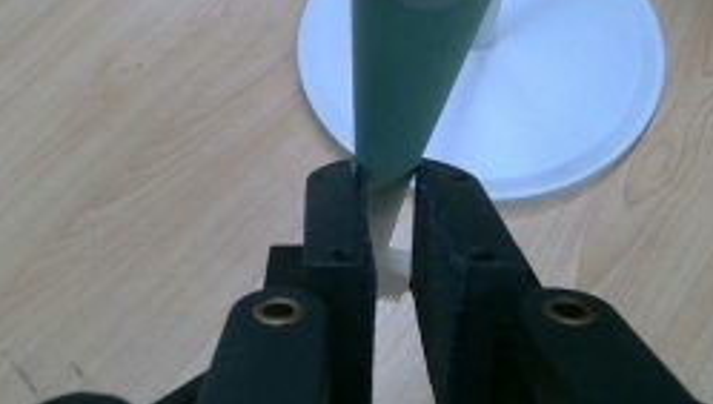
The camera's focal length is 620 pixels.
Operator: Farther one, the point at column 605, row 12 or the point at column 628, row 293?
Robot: the point at column 605, row 12
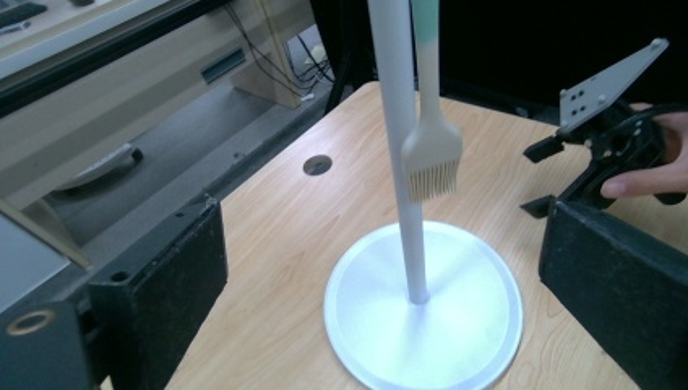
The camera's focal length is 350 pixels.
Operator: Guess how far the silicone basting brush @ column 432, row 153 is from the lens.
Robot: 7.9 in
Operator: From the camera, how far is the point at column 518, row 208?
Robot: 17.6 in
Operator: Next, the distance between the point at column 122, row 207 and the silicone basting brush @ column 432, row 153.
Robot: 66.8 in
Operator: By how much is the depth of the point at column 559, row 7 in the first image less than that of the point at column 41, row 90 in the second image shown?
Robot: 27.5 in
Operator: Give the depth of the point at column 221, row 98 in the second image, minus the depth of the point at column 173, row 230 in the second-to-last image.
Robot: 67.0 in
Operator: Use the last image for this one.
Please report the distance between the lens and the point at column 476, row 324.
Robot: 13.9 in
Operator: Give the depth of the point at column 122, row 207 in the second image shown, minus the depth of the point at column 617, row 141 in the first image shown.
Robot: 47.7 in
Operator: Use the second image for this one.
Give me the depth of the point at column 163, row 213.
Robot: 57.7 in
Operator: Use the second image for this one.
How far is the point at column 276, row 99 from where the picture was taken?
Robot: 73.2 in
